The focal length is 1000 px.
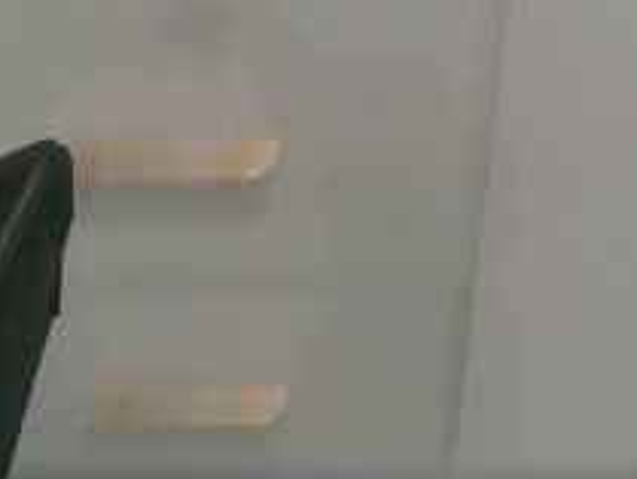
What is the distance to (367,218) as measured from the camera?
0.666 m

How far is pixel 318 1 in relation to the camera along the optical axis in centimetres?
56.4

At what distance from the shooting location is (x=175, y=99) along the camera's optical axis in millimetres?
605

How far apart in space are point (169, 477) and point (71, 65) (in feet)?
1.383

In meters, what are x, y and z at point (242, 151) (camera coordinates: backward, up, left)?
(-0.628, 0.056, 0.047)

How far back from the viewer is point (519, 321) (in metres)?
0.731

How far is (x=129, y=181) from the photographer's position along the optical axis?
643mm

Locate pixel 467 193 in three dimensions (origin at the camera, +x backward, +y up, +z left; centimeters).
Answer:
(-65.3, 3.0, -9.9)

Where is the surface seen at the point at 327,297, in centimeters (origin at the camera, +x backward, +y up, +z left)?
(-71.3, -4.1, -0.7)

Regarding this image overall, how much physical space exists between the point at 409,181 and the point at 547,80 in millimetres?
110

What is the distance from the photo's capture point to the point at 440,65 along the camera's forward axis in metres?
0.590

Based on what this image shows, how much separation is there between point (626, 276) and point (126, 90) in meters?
0.370

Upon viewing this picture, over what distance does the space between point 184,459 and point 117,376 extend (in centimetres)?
12.0

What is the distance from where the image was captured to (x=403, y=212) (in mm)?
663

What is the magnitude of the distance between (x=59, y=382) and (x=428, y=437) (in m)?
0.295

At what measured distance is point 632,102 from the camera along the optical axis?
1.997 ft

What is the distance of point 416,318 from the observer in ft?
2.386

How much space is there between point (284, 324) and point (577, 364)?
229 millimetres
